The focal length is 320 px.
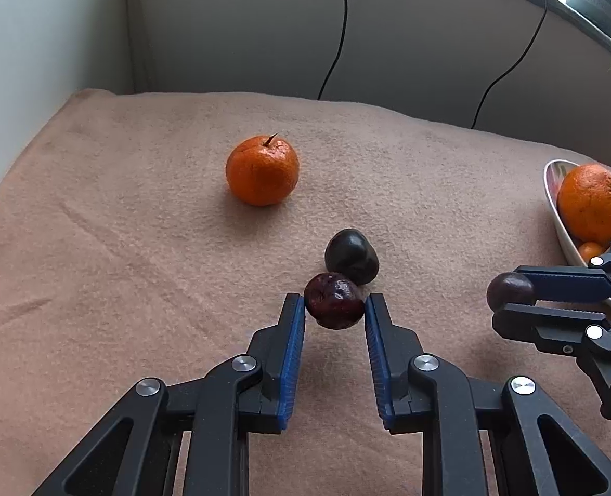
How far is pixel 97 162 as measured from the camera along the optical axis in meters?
0.179

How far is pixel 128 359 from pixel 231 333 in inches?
1.92

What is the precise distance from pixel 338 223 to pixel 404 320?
0.216 ft

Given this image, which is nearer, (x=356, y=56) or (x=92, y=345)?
(x=92, y=345)

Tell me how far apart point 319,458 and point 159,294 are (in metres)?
0.100

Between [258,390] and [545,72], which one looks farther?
[545,72]

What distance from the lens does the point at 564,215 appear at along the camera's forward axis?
188 millimetres

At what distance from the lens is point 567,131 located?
0.431m

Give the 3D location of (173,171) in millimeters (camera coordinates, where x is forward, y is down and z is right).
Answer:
(185, -46, -83)

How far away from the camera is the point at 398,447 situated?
110 millimetres

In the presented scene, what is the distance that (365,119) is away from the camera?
243mm

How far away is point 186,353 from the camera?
4.91 inches

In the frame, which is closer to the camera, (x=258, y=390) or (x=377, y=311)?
(x=258, y=390)

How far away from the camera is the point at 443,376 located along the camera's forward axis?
0.072 meters

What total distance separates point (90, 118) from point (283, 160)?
0.181m

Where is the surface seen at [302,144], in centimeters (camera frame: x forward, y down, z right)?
(21.6, -7.2, -0.3)

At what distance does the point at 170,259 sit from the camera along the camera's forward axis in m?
0.150
